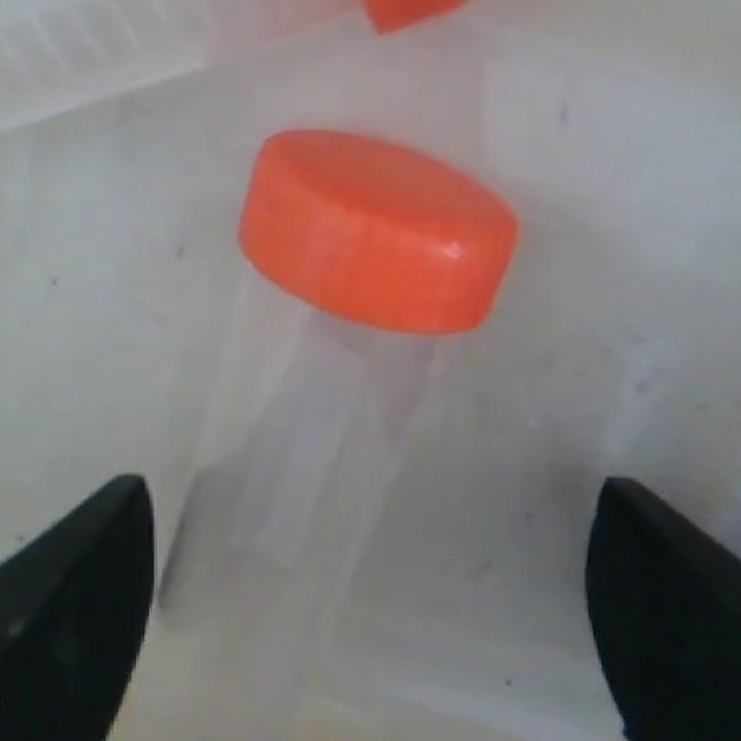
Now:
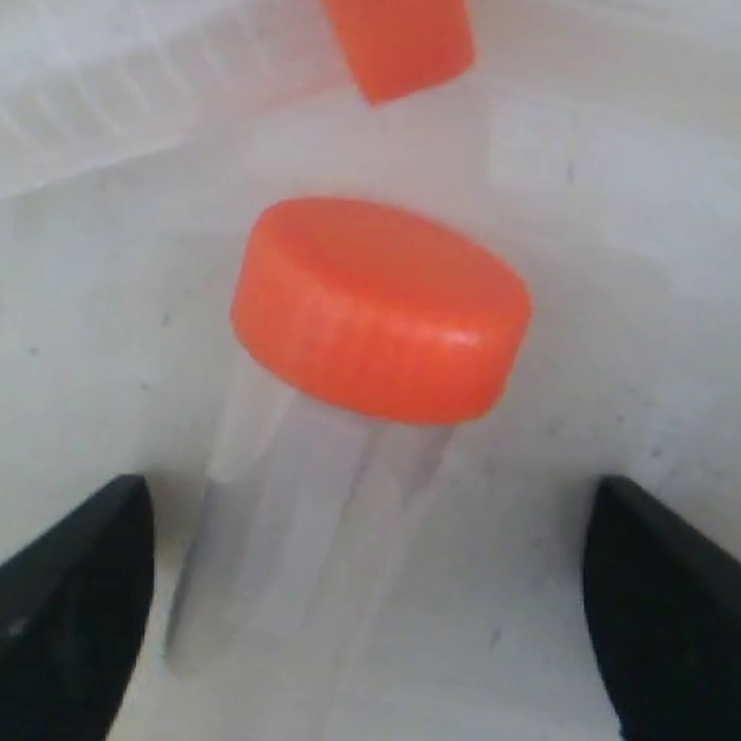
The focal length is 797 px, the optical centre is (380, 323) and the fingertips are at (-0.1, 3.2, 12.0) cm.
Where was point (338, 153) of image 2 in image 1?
[346, 90]
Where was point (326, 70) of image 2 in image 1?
[338, 6]
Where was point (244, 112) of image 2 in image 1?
[260, 45]
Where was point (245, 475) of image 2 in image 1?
[245, 394]
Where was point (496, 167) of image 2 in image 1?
[490, 109]
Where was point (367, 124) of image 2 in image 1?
[374, 62]
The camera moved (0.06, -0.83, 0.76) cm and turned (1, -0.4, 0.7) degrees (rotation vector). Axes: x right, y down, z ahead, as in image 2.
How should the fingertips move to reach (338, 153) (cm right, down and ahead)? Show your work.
Match in image 1: (346, 90)
Lens distortion: small
Without the rotation = (346, 90) rotated by (-1, 0.4, -0.7) degrees = (349, 105)
Parallax in y = 105 − 153 = -48 px
Pixels from centre = 105 − 323 = -218 px
Depth = (focal length × move down − pixels from centre × move ahead) ÷ parallax = (797 × (-0.83) − (-218) × 0.76) ÷ (-48) = (-661.51 − (-165.68)) ÷ (-48) = -495.83 ÷ (-48) = 10.3 cm
Right of the camera = (x − centre x) × depth ÷ focal length = (338 − 380) × 10.3 ÷ 797 = -0.5 cm
Down from the camera = (y − centre y) × depth ÷ focal length = (153 − 323) × 10.3 ÷ 797 = -2.2 cm
Offset = (right, down, depth) − fingertips = (-0.5, -2.2, 10.3) − (-0.1, 3.2, 12.0) = (-0.4, -5.4, -1.7) cm
Would closing now pinch that exact spot? no
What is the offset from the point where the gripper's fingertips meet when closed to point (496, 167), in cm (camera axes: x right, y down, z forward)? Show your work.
Match in image 1: (490, 109)
Lens distortion: small
Without the rotation = (490, 109) rotated by (-1, 0.4, -0.7) degrees = (493, 122)
Parallax in y = 122 − 167 = -45 px
Pixels from centre = 122 − 323 = -201 px
Depth = (focal length × move down − pixels from centre × move ahead) ÷ parallax = (797 × (-0.83) − (-201) × 0.76) ÷ (-45) = (-661.51 − (-152.76)) ÷ (-45) = -508.75 ÷ (-45) = 11.3 cm
Right of the camera = (x − centre x) × depth ÷ focal length = (496 − 380) × 11.3 ÷ 797 = 1.6 cm
Down from the camera = (y − centre y) × depth ÷ focal length = (167 − 323) × 11.3 ÷ 797 = -2.2 cm
Offset = (right, down, depth) − fingertips = (1.6, -2.2, 11.3) − (-0.1, 3.2, 12.0) = (1.7, -5.4, -0.7) cm
Would closing now pinch that exact spot? no
